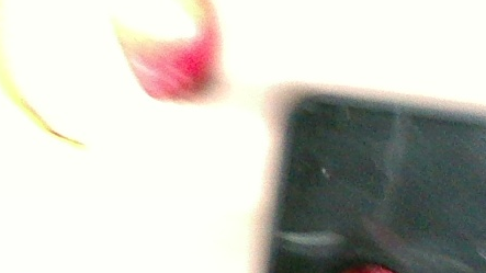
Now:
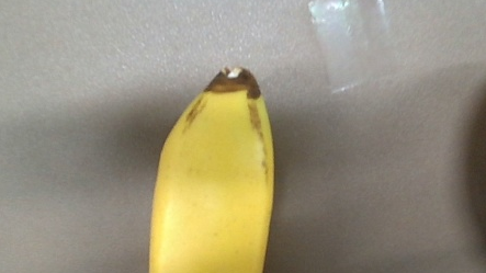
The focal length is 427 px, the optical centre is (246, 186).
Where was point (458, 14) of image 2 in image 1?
out of view
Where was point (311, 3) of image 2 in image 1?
out of view
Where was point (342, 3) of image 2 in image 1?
out of view
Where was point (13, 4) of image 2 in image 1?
out of view
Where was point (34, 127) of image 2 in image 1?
out of view
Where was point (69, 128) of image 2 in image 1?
out of view
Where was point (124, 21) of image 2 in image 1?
out of view
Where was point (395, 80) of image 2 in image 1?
out of view
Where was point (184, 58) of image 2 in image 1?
out of view
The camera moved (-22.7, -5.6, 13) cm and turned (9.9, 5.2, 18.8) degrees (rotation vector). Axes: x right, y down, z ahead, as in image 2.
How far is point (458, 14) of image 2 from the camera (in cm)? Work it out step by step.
Same point in image 1: out of view, so can't triangulate
Estimated depth ≈ 14.0 cm
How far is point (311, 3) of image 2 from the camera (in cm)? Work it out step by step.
Same point in image 1: out of view, so can't triangulate
Estimated depth ≈ 13.8 cm
